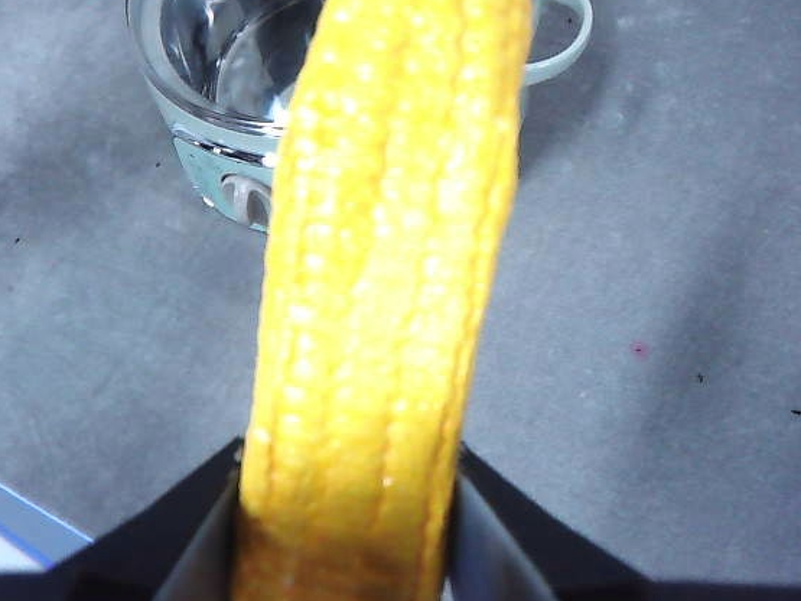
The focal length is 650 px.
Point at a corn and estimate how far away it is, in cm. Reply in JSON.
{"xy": [396, 176], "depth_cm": 9.5}
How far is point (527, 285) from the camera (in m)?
0.43
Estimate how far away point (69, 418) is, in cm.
43.7
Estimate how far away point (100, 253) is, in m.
0.48
